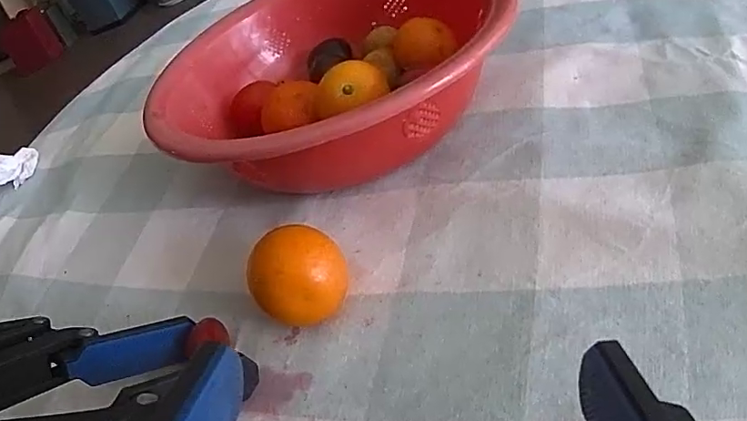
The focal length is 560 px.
Question: Tell me the width of the large orange at (296, 267) in the real world. (in cm)
Answer: Something like 3.8 cm.

Question: If I'm looking through this camera, how far away is the large orange at (296, 267)? (in cm)
Answer: 19.5 cm.

